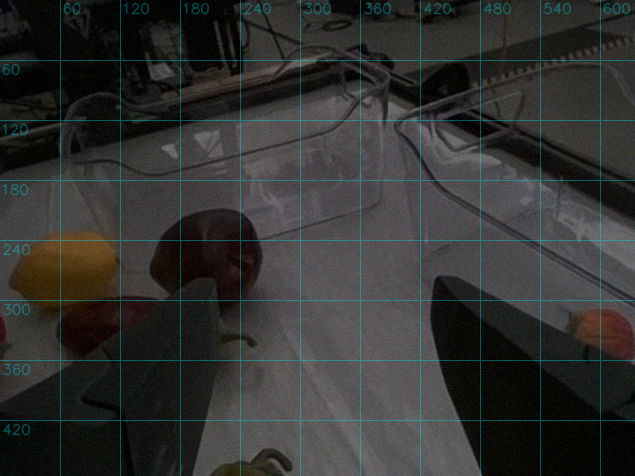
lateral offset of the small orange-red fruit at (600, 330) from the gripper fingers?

16.6 cm to the right.

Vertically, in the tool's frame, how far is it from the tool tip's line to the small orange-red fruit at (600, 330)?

10.5 cm down.

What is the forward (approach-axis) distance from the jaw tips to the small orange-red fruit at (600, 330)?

~15.0 cm.

